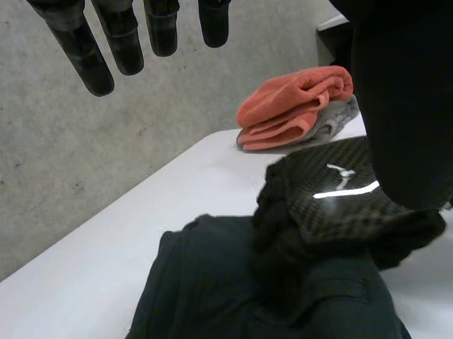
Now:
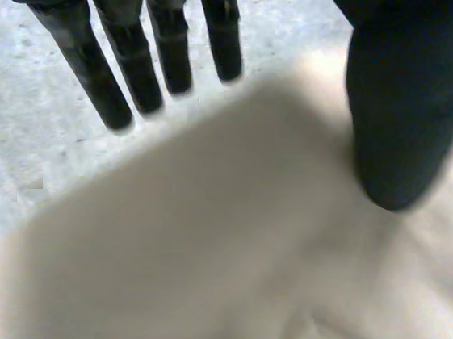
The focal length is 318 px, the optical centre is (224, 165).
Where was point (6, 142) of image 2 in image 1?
out of view
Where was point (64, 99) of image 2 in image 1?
out of view
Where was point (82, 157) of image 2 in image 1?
[24, 182]
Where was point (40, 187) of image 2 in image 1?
out of view
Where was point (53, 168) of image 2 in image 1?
out of view
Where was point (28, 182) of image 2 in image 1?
out of view
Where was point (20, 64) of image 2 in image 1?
out of view
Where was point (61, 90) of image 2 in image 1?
out of view
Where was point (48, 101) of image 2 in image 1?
out of view
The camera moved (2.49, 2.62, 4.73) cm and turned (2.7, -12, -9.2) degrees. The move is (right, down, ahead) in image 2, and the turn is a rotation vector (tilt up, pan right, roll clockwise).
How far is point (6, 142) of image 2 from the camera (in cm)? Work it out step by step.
In image 1: out of view, so can't triangulate
Depth by eye ~ 53.3 cm
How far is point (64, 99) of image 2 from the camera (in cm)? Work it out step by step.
In image 1: out of view, so can't triangulate
Depth by eye ~ 58.4 cm
